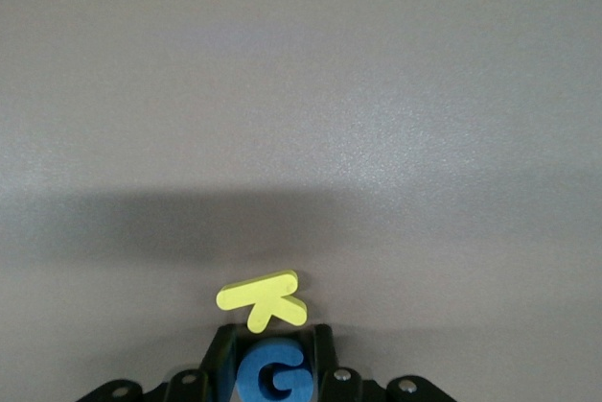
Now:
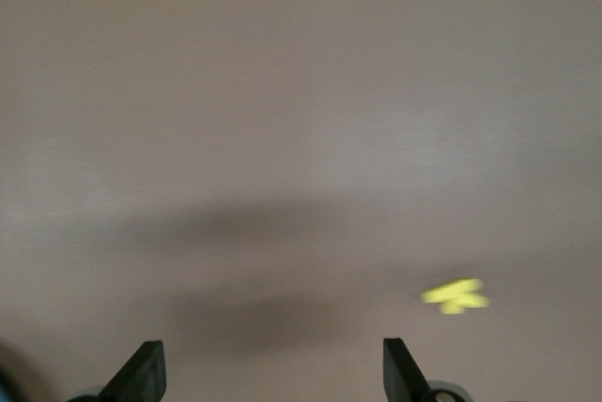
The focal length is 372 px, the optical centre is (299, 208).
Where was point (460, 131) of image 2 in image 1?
[228, 26]
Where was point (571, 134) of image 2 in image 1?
[408, 54]
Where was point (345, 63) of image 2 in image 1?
out of view
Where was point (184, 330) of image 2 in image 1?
out of view
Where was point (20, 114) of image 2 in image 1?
out of view
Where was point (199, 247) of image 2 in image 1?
out of view
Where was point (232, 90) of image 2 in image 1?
out of view
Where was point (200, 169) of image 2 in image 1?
out of view
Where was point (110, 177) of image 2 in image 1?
out of view
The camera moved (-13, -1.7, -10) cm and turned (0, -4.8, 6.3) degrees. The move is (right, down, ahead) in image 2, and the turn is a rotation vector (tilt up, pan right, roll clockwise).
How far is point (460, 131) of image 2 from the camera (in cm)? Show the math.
In image 1: (228, 26)
Lens distortion: small
Without the rotation = (228, 26) rotated by (0, 4.8, -6.3) degrees = (241, 36)
Shift in x = 241 - 460 = -219 px
Pixels from centre = 241 - 299 = -58 px
Depth = (focal length * move right - pixels from centre * move ahead) / shift = (372 * (-13) - (-58) * (-10)) / (-219) = (-4836 - 580) / (-219) = -5416 / (-219) = 24.7 cm
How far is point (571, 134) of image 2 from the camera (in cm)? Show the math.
In image 1: (408, 54)
Lens distortion: small
Without the rotation = (408, 54) rotated by (0, 4.8, -6.3) degrees = (424, 37)
Shift in x = 424 - 571 = -147 px
Pixels from centre = 424 - 299 = 125 px
Depth = (focal length * move right - pixels from centre * move ahead) / shift = (372 * (-13) - 125 * (-10)) / (-147) = (-4836 - (-1250)) / (-147) = -3586 / (-147) = 24.4 cm
